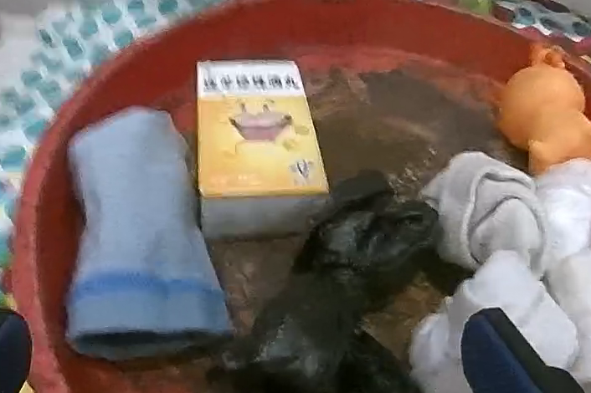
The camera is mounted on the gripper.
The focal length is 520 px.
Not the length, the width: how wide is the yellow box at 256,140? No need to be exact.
around 5 cm
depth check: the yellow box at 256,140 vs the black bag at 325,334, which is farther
the yellow box
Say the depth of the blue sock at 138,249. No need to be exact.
around 16 cm
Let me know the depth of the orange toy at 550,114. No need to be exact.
around 22 cm
